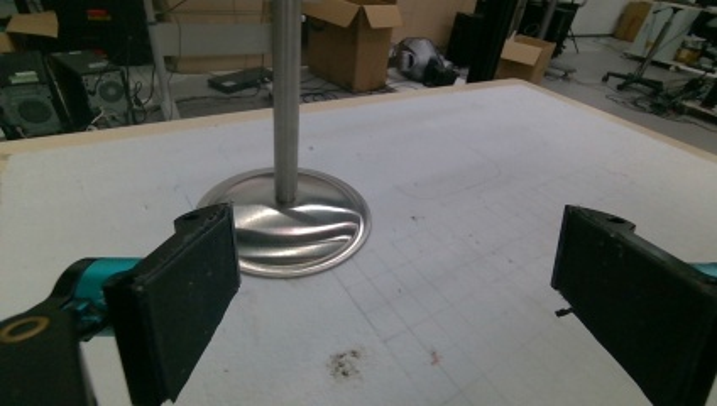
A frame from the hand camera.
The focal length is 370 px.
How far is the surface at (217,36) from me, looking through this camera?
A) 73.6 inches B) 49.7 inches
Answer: A)
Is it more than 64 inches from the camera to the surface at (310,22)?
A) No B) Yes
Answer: B)
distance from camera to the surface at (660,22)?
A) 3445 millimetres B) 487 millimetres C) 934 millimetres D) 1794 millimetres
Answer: A)
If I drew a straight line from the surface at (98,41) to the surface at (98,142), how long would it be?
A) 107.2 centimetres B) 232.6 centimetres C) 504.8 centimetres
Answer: B)
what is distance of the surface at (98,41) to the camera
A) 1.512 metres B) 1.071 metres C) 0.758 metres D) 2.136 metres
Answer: D)
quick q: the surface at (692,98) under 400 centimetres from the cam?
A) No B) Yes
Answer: B)
